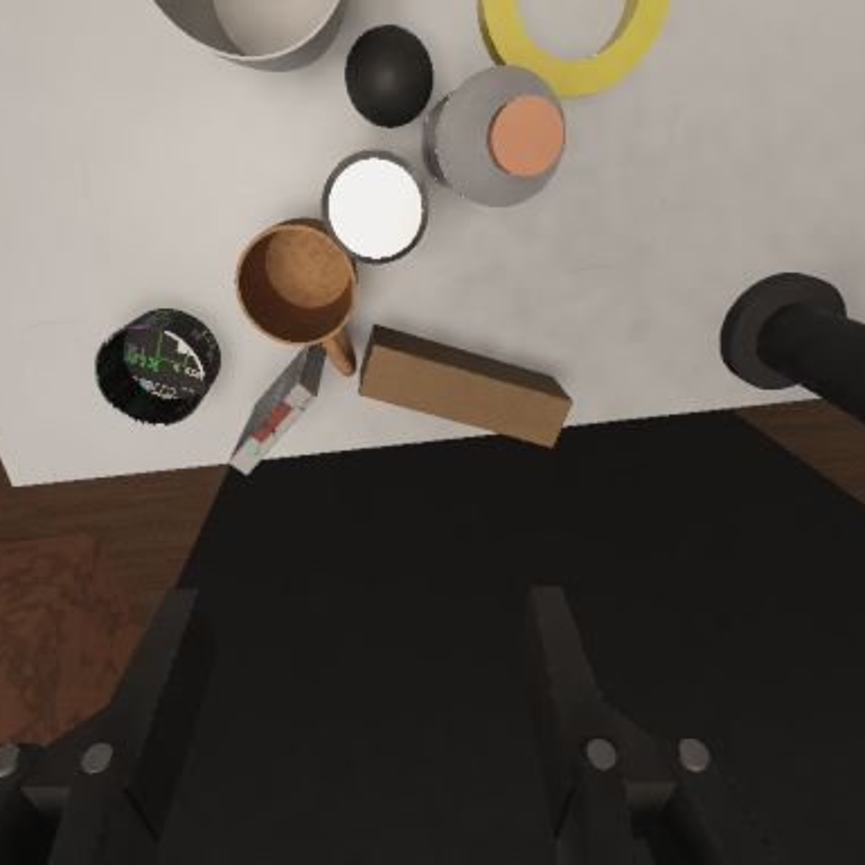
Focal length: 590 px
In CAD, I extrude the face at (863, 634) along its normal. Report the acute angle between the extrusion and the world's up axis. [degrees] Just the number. 90
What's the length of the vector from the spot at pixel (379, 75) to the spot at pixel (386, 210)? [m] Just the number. 0.104
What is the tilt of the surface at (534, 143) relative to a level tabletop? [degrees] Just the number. 0
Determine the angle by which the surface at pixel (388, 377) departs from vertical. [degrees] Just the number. 90
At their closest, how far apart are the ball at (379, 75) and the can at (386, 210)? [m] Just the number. 0.014
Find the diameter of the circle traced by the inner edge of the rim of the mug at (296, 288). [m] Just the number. 0.067
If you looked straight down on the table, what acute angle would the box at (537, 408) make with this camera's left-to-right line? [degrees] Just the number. 19
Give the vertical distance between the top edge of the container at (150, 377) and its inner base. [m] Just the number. 0.045
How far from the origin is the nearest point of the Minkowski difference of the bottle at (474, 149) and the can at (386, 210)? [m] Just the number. 0.013
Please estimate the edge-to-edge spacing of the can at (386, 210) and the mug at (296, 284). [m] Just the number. 0.005
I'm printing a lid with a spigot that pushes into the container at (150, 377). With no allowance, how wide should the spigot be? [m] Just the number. 0.068
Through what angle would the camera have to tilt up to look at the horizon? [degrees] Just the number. 64
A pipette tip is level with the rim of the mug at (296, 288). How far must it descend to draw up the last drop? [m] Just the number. 0.077
